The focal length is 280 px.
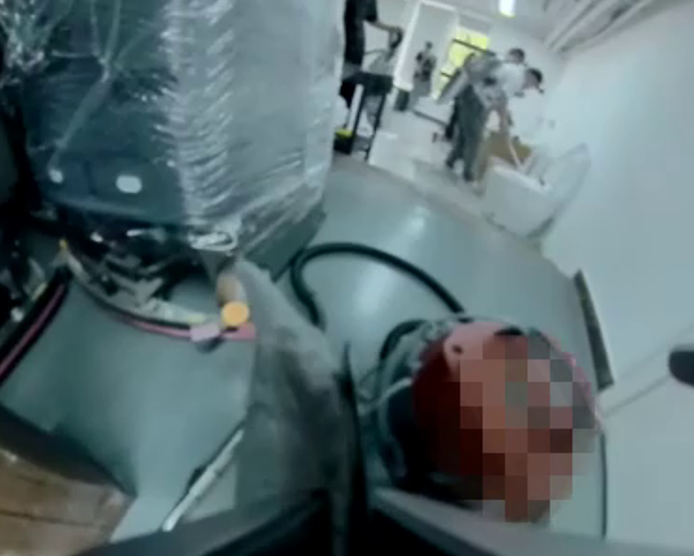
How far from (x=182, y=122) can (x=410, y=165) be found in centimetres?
283.9

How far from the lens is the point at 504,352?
248 mm

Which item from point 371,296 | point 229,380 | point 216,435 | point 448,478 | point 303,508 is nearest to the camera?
point 303,508

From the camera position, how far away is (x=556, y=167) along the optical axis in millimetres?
2294

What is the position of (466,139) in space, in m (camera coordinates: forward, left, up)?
(3.069, -1.321, 1.603)

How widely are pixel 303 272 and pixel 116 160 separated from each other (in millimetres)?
615

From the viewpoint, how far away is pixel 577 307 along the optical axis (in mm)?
1296

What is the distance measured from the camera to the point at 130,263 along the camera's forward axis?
0.610 metres

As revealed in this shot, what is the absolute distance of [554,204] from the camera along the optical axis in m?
2.190

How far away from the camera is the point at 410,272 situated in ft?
3.536

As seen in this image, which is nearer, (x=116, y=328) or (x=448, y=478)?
(x=448, y=478)

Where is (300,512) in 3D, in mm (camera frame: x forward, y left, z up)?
(68, 15, -73)

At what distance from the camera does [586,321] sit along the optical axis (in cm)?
117.3

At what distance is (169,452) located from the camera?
441mm

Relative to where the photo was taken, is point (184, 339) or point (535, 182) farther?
point (535, 182)

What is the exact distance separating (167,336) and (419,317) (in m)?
0.758

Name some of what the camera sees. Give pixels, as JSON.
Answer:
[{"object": "bag", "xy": [290, 399]}]

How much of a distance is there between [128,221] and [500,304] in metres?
1.232
